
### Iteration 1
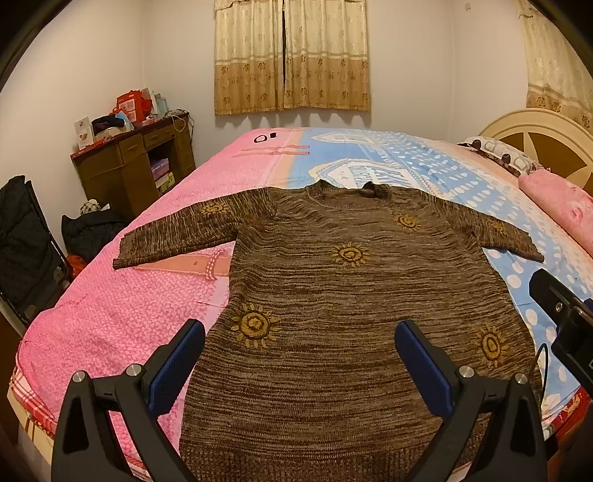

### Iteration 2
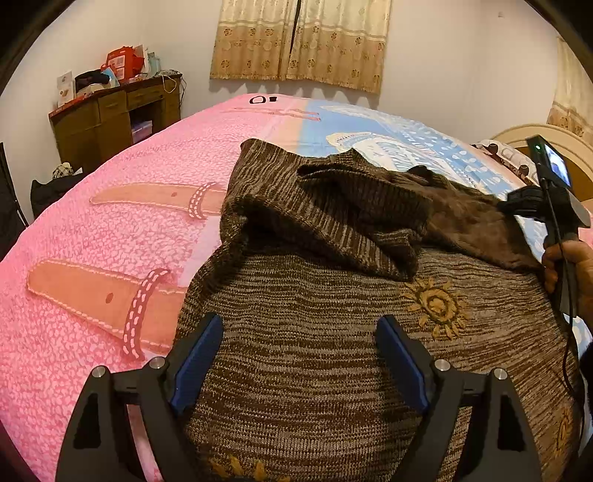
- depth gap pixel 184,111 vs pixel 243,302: 159.6 centimeters
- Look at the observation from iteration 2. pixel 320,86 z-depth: 160.6 centimeters
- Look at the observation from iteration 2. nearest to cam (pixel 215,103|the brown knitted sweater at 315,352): the brown knitted sweater at 315,352
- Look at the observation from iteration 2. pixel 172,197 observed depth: 18.3 centimeters
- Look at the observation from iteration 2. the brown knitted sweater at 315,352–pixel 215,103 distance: 232.0 centimeters
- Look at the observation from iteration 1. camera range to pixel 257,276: 27.2 centimeters
